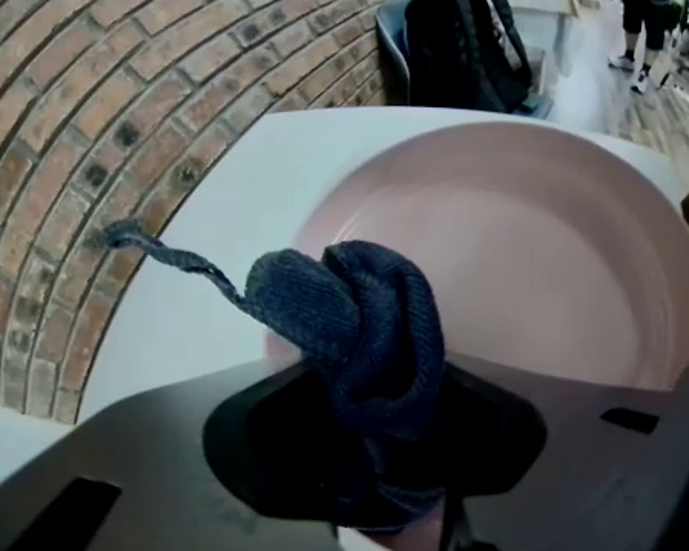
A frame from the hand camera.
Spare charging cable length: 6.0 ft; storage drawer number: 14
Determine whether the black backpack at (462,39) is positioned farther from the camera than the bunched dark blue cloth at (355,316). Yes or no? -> Yes
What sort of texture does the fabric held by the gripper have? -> Ribbed, knit-like
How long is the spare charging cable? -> 6.0 ft
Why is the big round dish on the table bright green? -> The big round dish isn't green; it's pale pink.
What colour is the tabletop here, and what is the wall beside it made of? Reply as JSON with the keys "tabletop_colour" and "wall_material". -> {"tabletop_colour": "white", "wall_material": "brick"}
